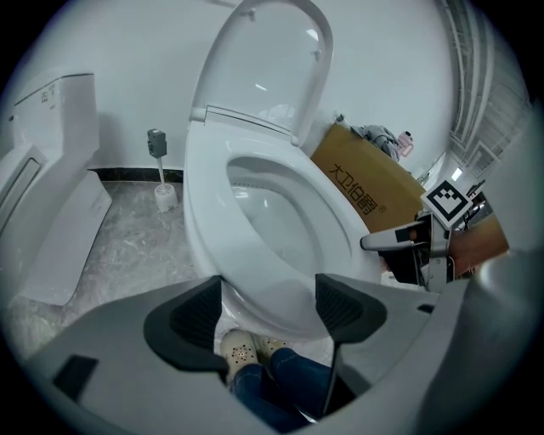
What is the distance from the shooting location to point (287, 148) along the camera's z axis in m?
0.390

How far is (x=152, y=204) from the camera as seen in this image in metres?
0.536

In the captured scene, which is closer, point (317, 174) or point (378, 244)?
point (378, 244)

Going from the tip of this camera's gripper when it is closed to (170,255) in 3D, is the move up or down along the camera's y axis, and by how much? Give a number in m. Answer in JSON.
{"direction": "down", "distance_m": 0.112}

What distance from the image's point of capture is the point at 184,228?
541 millimetres

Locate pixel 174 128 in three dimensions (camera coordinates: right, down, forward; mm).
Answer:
(-461, -422, 465)

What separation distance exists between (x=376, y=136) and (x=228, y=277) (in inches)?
30.25

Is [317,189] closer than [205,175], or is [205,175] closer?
[205,175]

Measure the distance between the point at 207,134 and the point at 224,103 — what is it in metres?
0.227

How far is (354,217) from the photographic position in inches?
7.32

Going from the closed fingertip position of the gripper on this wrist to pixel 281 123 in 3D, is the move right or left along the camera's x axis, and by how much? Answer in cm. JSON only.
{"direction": "right", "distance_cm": 3.5}

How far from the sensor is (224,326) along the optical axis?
15.98 inches

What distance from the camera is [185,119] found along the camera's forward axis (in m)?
0.455

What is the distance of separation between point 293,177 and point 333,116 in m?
0.624

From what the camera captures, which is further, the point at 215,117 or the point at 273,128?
the point at 273,128

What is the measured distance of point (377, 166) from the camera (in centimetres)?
46.1

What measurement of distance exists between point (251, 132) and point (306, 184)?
0.221 m

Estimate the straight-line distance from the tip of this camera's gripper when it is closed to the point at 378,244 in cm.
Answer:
16.2

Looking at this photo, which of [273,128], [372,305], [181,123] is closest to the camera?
[372,305]

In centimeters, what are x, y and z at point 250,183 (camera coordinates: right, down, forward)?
(-6.4, -10.7, 41.1)

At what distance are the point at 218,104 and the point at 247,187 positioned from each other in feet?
0.907

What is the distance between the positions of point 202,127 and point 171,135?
1.488ft

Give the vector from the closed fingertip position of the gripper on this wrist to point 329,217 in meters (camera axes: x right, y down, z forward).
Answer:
(0.094, -0.049, 0.099)

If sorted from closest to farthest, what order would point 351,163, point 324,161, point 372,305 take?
point 372,305 → point 351,163 → point 324,161

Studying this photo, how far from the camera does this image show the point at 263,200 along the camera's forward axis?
456 millimetres

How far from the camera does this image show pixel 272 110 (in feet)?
1.185

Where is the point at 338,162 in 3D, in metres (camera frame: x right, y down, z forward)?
(0.389, -0.300, 0.646)
